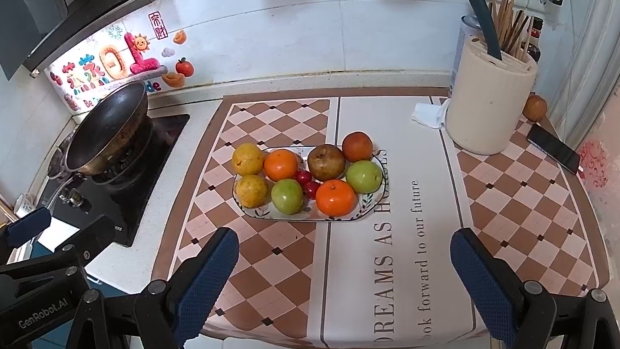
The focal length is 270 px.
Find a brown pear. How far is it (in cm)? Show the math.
Pixel: (326, 162)
Edge pixels: (307, 166), (345, 157)
Apparent size = √((345 − 307)² + (166 − 157)²) = 39 px
Physical size ≈ 6.5 cm
Depth = focal length × physical size / apparent size = 270 × 6.5 / 39 = 45.0 cm
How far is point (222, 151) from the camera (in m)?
0.56
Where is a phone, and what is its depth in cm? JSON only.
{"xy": [553, 148], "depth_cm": 48.4}
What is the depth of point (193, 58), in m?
0.60
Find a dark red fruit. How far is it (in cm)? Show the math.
Pixel: (357, 146)
Edge pixels: (342, 149), (372, 144)
Apparent size = √((372 − 342)² + (149 − 144)²) = 30 px
Physical size ≈ 5.3 cm
Depth = focal length × physical size / apparent size = 270 × 5.3 / 30 = 47.7 cm
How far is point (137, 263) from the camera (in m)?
0.39
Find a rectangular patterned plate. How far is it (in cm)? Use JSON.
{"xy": [372, 203], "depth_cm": 43.3}
